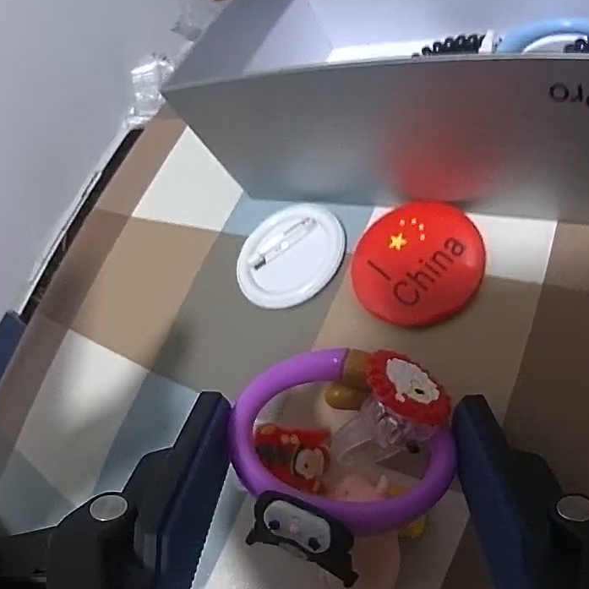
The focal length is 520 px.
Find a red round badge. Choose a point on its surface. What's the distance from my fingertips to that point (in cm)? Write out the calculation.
Where the fingertips would meet: at (349, 414), depth ≈ 12.9 cm
Red round badge: at (417, 264), depth ≈ 15.6 cm
Ahead = object depth - fingertip depth = 15.6 - 12.9 = 2.7 cm
Right of the fingertips ≈ 2.0 cm
Down from the fingertips ≈ -3.8 cm
Straight-line distance = sqrt(ahead^2 + right^2 + down^2) = sqrt(2.7^2 + 2.0^2 + (-3.8)^2) = 5.1 cm
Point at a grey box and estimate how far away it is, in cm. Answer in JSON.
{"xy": [304, 89], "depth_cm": 13.9}
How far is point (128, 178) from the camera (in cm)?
25.9
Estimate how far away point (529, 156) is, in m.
0.130
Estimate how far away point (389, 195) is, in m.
0.172
